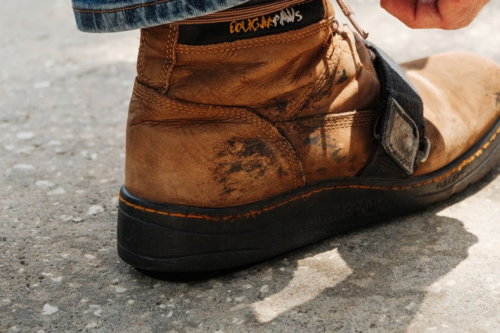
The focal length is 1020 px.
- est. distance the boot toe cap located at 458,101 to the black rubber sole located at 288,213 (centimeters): 18
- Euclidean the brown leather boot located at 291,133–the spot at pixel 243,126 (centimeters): 4
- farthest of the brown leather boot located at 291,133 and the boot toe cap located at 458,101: boot toe cap
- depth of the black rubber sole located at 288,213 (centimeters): 73
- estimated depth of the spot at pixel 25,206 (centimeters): 80
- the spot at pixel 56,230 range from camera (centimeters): 77
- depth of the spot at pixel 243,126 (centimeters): 70
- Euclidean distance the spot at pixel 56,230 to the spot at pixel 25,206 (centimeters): 5
